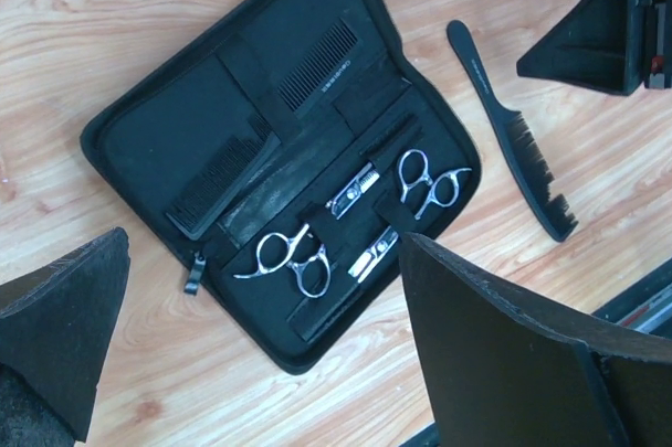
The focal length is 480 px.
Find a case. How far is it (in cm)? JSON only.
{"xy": [290, 102], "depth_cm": 31.9}
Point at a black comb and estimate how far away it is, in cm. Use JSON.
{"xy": [527, 166], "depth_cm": 39.5}
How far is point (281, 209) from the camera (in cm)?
32.2
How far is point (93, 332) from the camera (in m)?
0.12
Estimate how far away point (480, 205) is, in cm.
38.0
